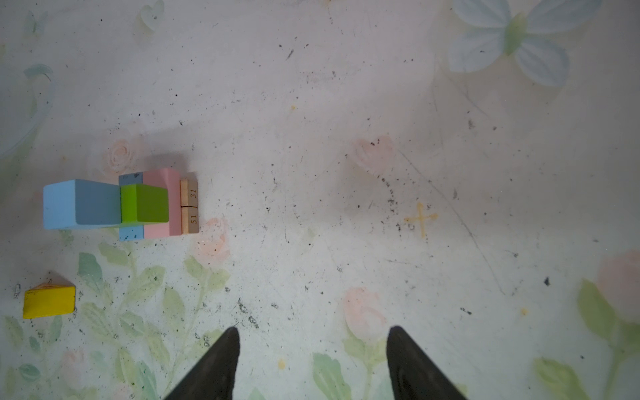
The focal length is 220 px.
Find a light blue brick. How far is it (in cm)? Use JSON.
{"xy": [132, 232], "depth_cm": 21.2}
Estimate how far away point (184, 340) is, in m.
0.228
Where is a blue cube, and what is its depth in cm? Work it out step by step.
Location: (81, 203)
Edges: (81, 179), (82, 228)
Apparent span = √((82 − 81)² + (228 − 179)²) = 49 px
True span ≈ 3.2 cm
Distance from the camera = focal length × true span / apparent span = 220 × 3.2 / 49 = 14.4 cm
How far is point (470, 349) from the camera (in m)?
0.174
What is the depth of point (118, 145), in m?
0.260
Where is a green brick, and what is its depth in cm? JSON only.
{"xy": [143, 199], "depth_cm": 18.2}
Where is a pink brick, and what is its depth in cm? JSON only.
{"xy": [165, 177], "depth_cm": 20.8}
